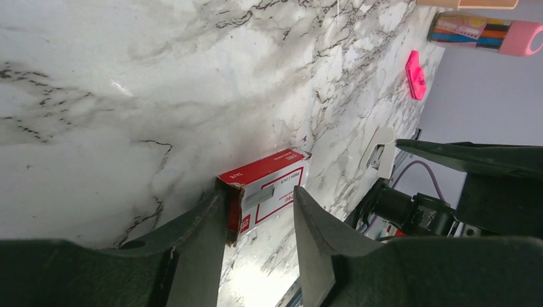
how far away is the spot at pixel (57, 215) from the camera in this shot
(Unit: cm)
It's 8.7 cm away.
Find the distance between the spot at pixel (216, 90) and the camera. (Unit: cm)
Approximately 12.1 cm.
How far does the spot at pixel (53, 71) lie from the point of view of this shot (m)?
Estimated at 0.072 m.
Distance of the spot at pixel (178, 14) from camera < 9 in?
yes
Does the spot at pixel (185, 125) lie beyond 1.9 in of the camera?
yes
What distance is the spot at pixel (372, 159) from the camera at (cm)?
About 38.3 cm.
